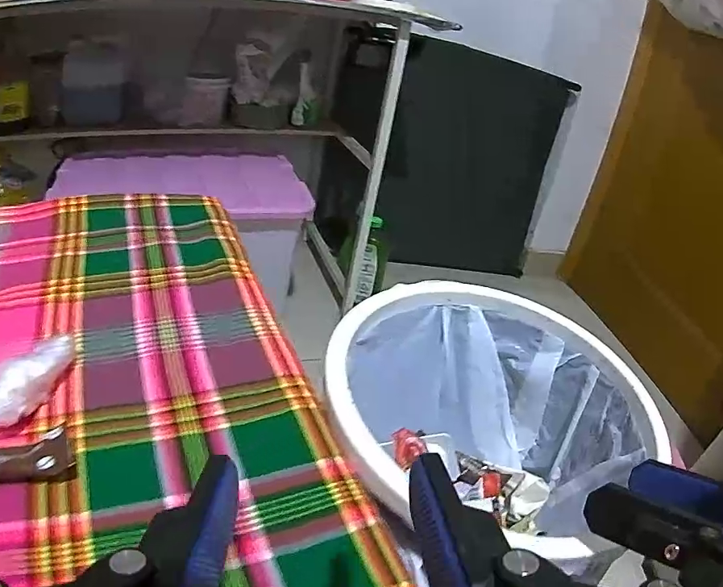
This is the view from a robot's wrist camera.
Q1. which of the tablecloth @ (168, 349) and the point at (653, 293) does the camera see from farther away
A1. The point at (653, 293) sits farther back.

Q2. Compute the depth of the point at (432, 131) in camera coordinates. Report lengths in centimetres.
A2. Estimated at 129.8 centimetres.

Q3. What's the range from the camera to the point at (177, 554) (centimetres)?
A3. About 7.3 centimetres.

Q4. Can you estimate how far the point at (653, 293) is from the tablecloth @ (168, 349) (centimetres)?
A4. 142.9 centimetres

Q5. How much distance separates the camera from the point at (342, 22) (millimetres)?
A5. The camera is 1177 millimetres from the point at (342, 22).

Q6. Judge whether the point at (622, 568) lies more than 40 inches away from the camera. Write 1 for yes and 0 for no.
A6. 0

